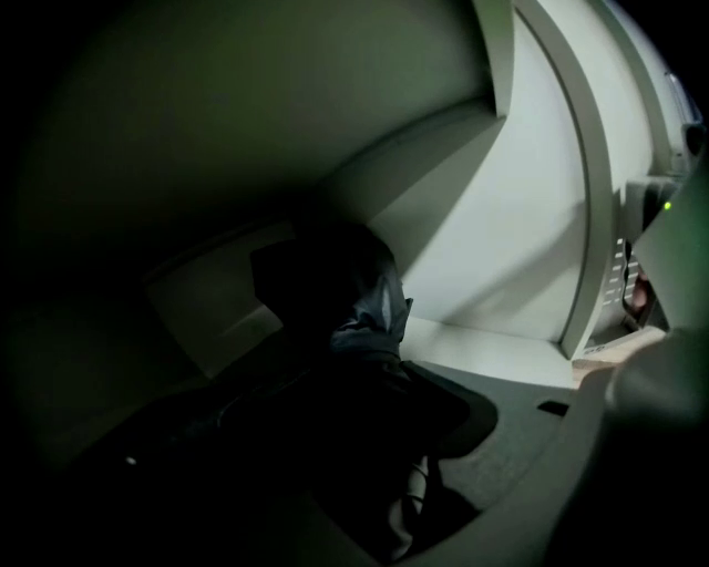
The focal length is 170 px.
the spot at pixel (432, 144) distance to camera (meters): 0.105
farther from viewpoint the spot at pixel (223, 310) vs the spot at pixel (456, 243): spot at pixel (223, 310)
the spot at pixel (429, 166) distance from lens (meters): 0.117
camera depth of the spot at pixel (374, 204) (meters): 0.173
the spot at pixel (486, 165) depth (meters): 0.088
depth reading for the spot at pixel (419, 257) (meters): 0.169
the spot at pixel (486, 165)–the spot at pixel (374, 204) distance (meters): 0.113
Euclidean the spot at pixel (432, 144)–the spot at pixel (456, 243) (meters): 0.086
